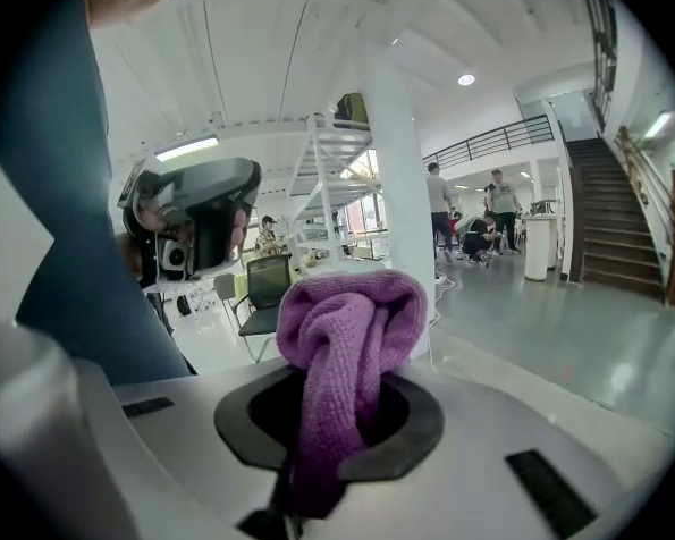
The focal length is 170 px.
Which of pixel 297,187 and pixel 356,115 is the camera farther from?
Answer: Pixel 297,187.
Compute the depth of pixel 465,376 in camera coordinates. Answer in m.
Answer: 0.95 meters.
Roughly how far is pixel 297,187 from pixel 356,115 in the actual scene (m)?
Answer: 1.43 meters.
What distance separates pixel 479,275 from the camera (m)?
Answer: 1.91 meters.
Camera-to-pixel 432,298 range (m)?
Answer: 1.22 meters.
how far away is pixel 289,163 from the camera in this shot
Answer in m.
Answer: 3.50 meters.
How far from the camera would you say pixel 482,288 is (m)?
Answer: 1.53 meters.
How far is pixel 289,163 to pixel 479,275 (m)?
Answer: 4.23 meters.
